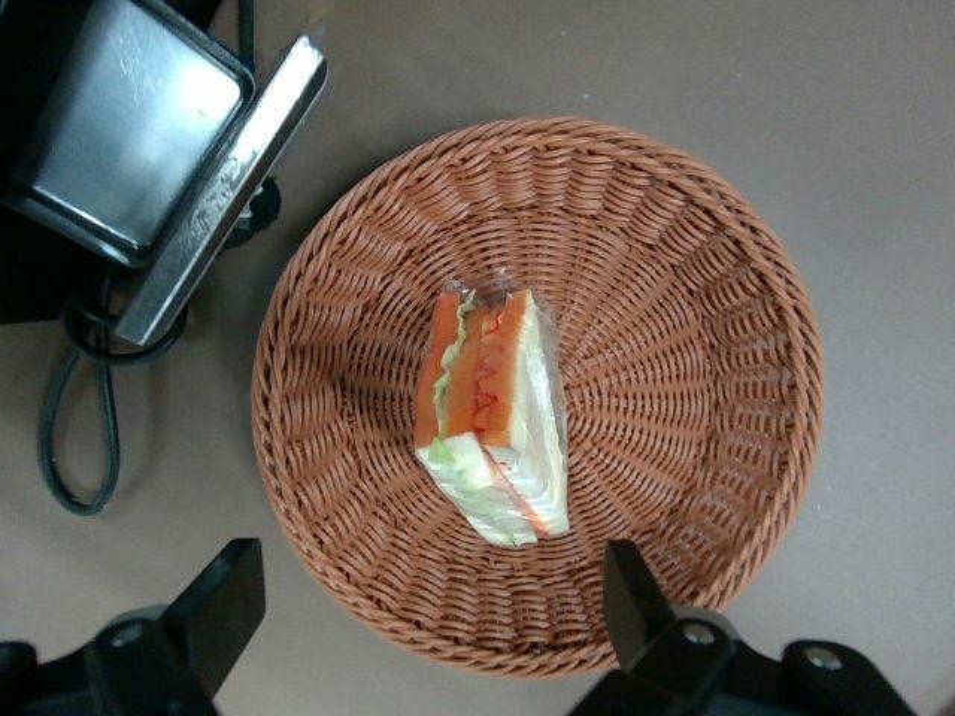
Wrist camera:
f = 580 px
Prompt: Imagine arms parked at each side of the frame. Which arm, right or left, would need to stretch more to reach the basket at 702,299?
Response: left

Prompt: Which side, left or right, should the arm veer to avoid clipping the basket at 702,299?
Response: left

